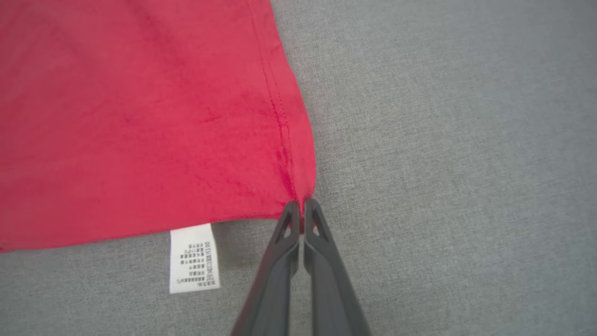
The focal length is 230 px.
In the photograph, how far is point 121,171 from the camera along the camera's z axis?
133 millimetres

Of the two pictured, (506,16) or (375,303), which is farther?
(506,16)

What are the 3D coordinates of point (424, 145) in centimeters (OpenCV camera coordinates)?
(7.9, -1.3, 14.3)

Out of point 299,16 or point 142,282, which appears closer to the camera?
point 142,282

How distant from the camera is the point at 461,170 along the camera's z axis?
0.454 ft

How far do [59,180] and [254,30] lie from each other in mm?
154

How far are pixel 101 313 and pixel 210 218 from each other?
0.308 ft

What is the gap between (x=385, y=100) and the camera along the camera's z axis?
5.99 inches

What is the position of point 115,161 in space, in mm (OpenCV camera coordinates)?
(-108, -3, 135)

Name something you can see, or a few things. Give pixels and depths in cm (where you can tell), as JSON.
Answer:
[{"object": "red garment", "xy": [140, 117], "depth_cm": 14.1}, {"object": "white care label", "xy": [193, 258]}]

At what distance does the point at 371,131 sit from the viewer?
0.147m

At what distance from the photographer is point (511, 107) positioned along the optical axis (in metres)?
0.147

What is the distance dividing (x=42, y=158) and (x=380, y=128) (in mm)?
215

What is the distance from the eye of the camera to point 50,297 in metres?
0.138

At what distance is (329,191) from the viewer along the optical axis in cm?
13.8

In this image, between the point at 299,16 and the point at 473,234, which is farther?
the point at 299,16

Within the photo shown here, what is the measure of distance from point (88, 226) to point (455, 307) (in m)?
0.214

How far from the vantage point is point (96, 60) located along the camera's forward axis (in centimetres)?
15.3
